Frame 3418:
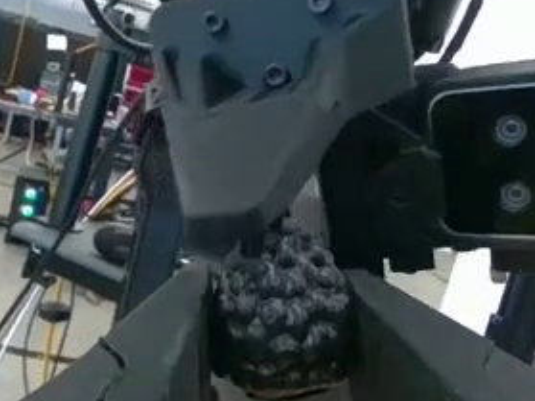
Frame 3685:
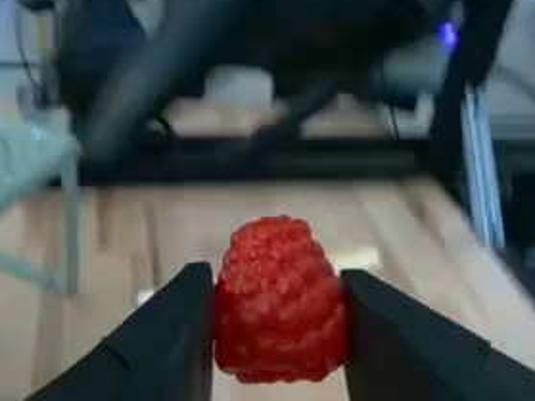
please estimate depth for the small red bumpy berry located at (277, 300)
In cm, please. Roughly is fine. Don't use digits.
Nine centimetres.

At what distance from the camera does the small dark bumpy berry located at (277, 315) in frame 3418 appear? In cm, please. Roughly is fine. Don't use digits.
Nine centimetres.

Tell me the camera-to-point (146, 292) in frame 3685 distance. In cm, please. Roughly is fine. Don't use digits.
Forty-nine centimetres.

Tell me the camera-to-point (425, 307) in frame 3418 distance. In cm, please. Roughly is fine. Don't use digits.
Nine centimetres.

